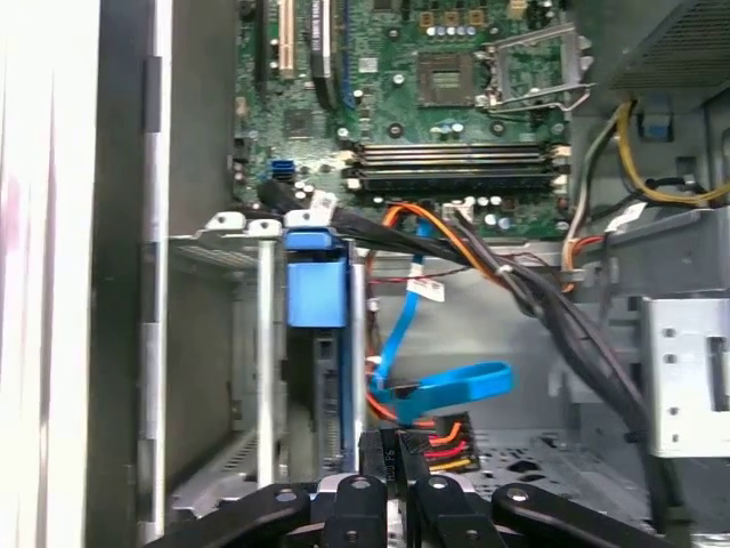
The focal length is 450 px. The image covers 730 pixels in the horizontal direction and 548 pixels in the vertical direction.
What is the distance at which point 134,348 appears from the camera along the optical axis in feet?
0.555

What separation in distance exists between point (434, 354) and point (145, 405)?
0.214m

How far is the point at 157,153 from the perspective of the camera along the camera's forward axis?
180 millimetres

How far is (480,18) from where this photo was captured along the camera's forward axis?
1.081ft

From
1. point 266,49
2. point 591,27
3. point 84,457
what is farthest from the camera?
point 266,49

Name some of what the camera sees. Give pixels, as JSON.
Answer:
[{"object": "blue data cable", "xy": [444, 383]}, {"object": "red-and-yellow power plug", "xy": [445, 432]}]

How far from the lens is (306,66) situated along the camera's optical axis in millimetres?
337

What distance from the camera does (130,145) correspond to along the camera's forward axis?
17.4cm

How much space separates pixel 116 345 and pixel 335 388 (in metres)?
0.086

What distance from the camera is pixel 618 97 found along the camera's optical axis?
1.022 ft

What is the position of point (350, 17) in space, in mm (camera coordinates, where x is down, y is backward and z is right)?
(-199, -340, -9)

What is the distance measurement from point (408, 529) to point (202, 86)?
0.260 m

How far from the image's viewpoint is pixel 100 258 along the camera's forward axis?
17.1 centimetres

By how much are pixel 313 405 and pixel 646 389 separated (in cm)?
13.6

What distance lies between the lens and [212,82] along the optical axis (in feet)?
0.947

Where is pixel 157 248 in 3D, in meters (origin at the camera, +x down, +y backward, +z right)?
(-0.013, -0.177, -0.081)

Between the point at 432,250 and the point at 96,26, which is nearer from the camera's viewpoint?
the point at 96,26

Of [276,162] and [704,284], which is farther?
[276,162]
